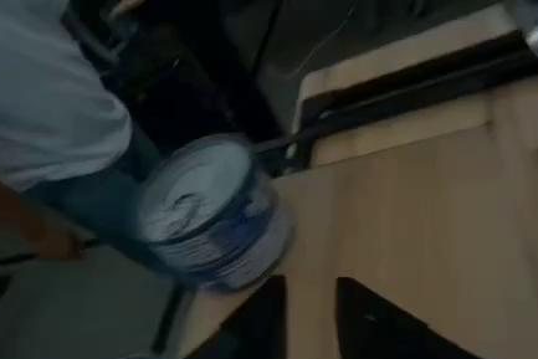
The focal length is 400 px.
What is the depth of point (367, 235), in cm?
23.4
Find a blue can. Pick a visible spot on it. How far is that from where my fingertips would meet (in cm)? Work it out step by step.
Where the fingertips would meet: at (318, 297), depth ~ 11.0 cm
Blue can: at (213, 226), depth ~ 21.8 cm
Ahead = object depth - fingertip depth = 21.8 - 11.0 = 10.8 cm
Right of the fingertips ~ -4.7 cm
Down from the fingertips ~ -1.9 cm
Straight-line distance = sqrt(ahead**2 + right**2 + down**2) = sqrt(10.8**2 + (-4.7)**2 + (-1.9)**2) = 11.9 cm
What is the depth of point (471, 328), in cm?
31.8
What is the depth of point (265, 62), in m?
2.39
